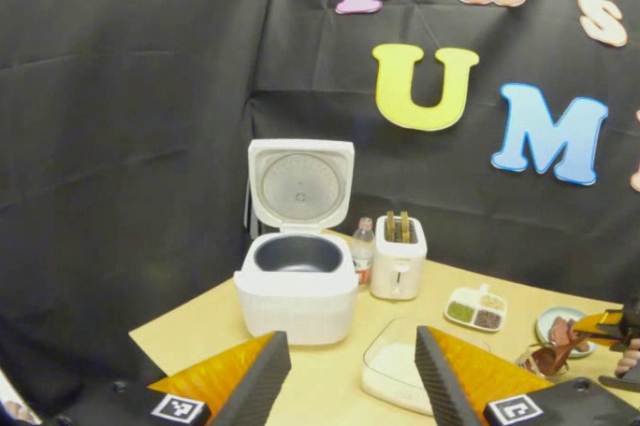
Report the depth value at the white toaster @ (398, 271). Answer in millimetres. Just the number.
756
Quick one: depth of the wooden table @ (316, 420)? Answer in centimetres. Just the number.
40.4
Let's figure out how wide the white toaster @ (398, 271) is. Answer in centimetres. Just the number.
13.7
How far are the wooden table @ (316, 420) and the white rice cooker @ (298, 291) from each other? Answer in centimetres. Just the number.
29.6
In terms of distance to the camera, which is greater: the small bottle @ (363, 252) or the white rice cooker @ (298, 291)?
small bottle
